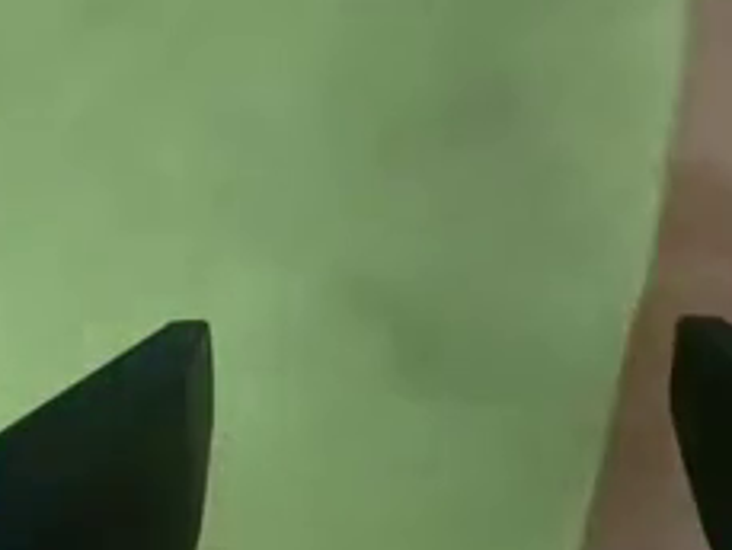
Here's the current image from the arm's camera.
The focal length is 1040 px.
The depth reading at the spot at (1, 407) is 167 mm.
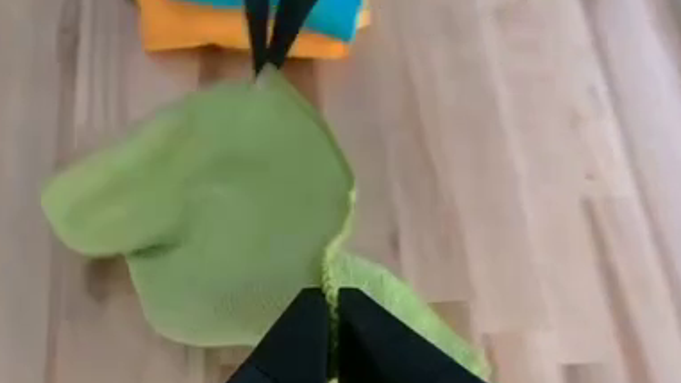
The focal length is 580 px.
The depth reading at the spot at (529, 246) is 410 mm.
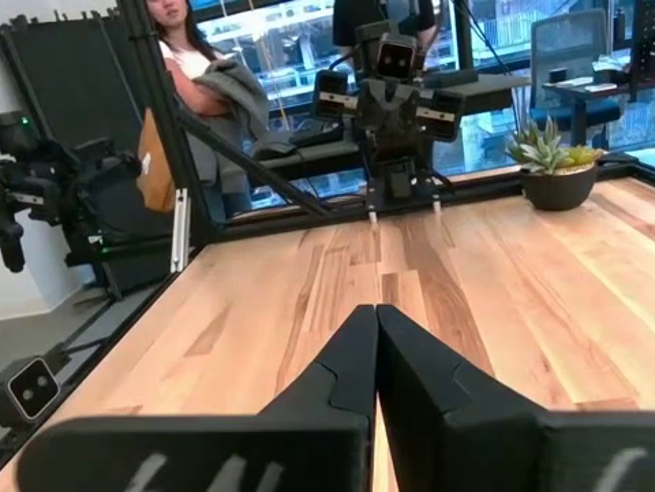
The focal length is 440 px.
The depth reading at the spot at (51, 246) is 2876 mm.
